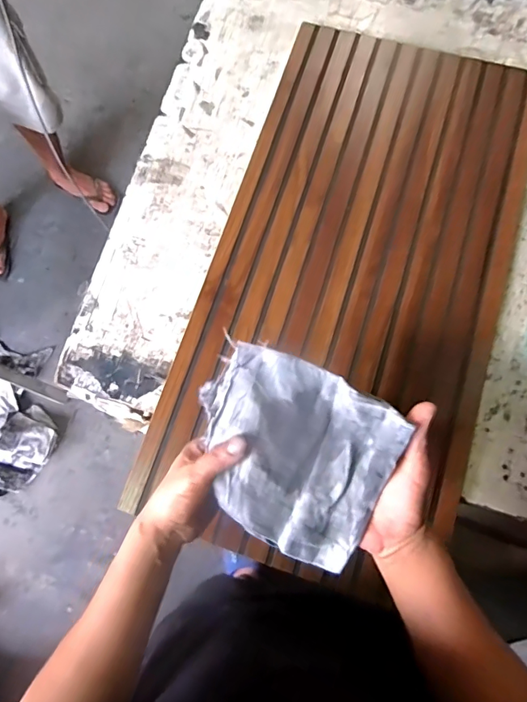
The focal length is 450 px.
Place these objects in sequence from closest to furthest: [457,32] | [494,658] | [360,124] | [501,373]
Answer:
[494,658], [501,373], [360,124], [457,32]

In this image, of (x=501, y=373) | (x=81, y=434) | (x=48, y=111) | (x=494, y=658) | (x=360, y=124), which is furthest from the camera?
(x=81, y=434)

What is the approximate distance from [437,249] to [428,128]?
0.629ft

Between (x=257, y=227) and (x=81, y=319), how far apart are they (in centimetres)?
27.1

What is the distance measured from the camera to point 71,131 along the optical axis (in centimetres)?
181.5

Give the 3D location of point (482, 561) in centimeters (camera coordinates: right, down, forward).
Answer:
(70.0, 68.1, 148.0)

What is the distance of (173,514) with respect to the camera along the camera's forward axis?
36.9cm

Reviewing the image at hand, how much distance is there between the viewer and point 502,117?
0.695m

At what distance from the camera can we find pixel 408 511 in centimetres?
35.2

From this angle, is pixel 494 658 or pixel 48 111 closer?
pixel 494 658

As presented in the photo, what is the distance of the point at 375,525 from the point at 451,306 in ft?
1.111

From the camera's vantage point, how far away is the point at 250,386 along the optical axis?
0.392 meters

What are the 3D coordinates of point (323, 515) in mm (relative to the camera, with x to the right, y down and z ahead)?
(48, 136, 368)

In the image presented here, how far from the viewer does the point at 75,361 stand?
22.64 inches

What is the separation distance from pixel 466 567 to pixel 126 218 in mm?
1509

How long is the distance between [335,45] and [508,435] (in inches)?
24.61

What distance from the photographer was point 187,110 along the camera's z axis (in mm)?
707

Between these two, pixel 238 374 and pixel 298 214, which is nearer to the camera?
pixel 238 374

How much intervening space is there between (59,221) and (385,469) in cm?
163.2

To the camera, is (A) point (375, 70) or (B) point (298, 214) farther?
(A) point (375, 70)

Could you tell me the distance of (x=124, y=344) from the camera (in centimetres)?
58.8

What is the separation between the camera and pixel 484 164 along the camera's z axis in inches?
26.25

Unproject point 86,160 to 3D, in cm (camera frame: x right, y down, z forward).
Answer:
(-69.0, -73.8, 173.1)
